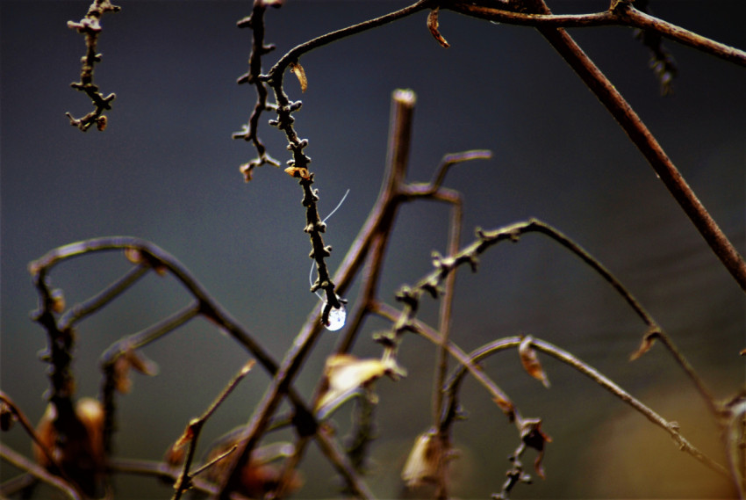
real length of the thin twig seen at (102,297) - 2.1 cm.
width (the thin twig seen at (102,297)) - 0.3 cm.
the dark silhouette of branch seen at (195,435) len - 2.4 cm.
